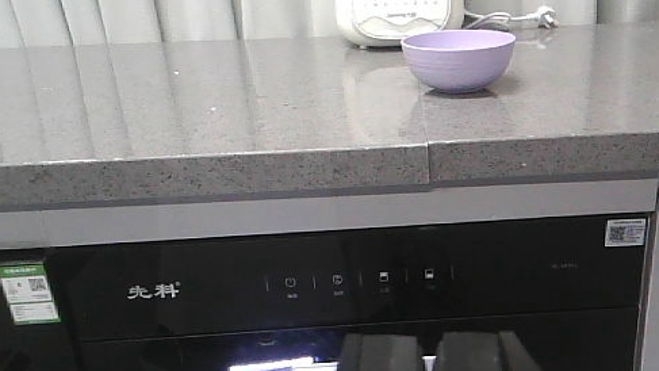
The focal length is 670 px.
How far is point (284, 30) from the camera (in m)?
1.218
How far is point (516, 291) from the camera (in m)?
0.712
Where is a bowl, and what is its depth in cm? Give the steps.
Position in the image: (451, 60)
Edge pixels: (406, 61), (509, 61)
Apparent span = 509 - 406 = 103 px
True span ~ 11.8 cm
Distance from the camera = focal length * true span / apparent span = 670 * 11.8 / 103 = 76.8 cm
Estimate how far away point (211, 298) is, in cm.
69.6
